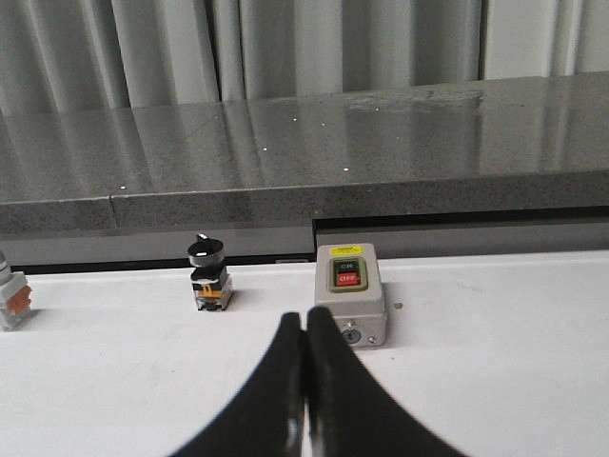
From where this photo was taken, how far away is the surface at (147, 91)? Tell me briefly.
Maybe 110.6 cm.
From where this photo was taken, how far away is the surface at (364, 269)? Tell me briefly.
Maybe 41.4 cm.
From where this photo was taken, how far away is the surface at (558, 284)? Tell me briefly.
Maybe 46.2 cm.
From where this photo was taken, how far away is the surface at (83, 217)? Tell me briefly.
Maybe 53.1 cm.
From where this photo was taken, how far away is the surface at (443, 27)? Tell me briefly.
Maybe 102.5 cm.
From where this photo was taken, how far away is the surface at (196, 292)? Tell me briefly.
Maybe 45.9 cm.
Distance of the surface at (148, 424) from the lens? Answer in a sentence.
I'd estimate 34.5 cm.
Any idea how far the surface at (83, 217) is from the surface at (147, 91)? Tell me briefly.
About 65.6 cm apart.
